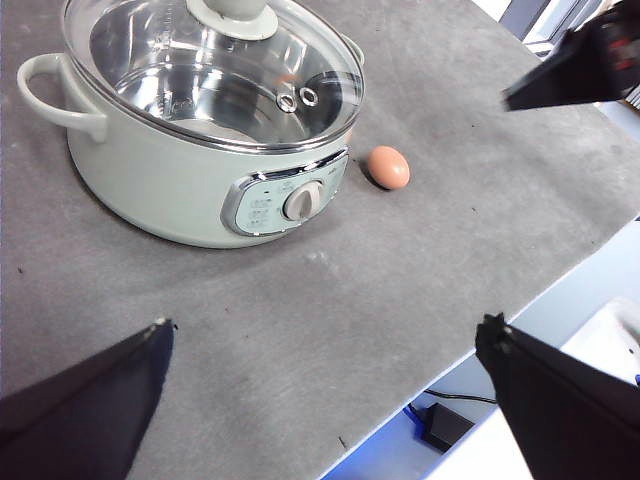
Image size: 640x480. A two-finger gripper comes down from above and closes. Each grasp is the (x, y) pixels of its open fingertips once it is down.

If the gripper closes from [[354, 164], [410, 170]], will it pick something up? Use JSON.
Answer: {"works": true}

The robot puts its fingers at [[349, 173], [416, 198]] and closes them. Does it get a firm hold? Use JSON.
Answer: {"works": false, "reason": "slips"}

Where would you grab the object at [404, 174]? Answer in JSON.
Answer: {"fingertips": [[355, 165], [412, 175]]}

